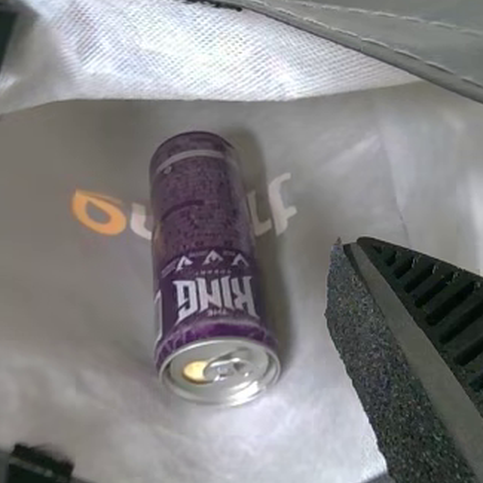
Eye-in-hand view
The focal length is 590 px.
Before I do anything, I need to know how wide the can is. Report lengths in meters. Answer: 0.050
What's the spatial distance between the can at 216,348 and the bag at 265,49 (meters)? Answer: 0.145
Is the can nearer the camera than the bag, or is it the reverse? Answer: bag
